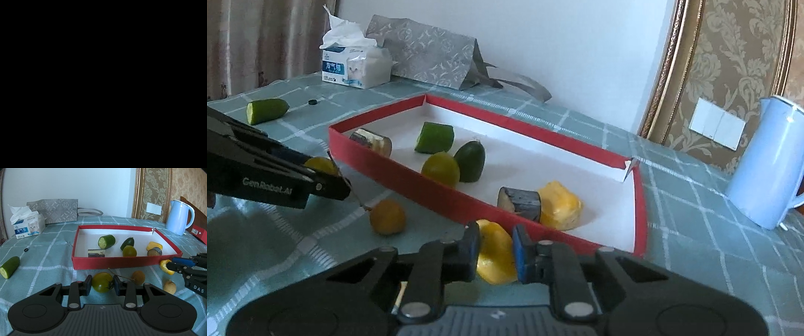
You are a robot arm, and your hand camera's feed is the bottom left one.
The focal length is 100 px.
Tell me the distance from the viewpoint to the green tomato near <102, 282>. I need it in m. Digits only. 0.129
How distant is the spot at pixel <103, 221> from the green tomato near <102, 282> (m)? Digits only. 0.428
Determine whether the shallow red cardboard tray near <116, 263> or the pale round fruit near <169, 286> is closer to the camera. pale round fruit
